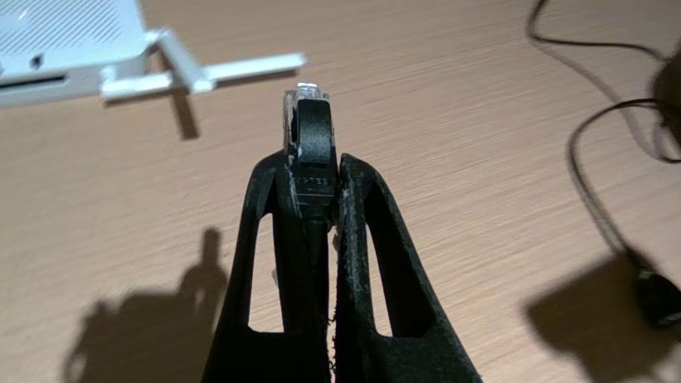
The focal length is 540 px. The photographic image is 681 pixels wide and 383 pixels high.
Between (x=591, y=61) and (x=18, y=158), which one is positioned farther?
(x=591, y=61)

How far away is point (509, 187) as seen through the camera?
45.2 cm

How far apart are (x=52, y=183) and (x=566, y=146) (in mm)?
421

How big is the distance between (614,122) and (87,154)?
45.6cm

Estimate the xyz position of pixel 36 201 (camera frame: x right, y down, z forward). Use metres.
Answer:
(-0.220, 0.007, 0.360)

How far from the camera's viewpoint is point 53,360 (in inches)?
12.09

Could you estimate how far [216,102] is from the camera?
0.443 m

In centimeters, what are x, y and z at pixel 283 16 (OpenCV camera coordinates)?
(-5.8, -17.0, 51.8)

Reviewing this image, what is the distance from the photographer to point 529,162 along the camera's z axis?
0.471m

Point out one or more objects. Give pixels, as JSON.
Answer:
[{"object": "ethernet cable", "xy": [311, 167]}, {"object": "clear plug", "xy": [307, 90]}]

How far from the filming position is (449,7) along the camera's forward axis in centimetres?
57.2

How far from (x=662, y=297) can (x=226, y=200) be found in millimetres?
312

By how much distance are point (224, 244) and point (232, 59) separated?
0.187 meters

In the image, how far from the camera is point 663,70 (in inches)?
22.46

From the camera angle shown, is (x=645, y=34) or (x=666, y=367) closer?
(x=666, y=367)

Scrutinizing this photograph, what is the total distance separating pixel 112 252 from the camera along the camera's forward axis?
0.352m

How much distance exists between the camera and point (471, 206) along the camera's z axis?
43.4 centimetres
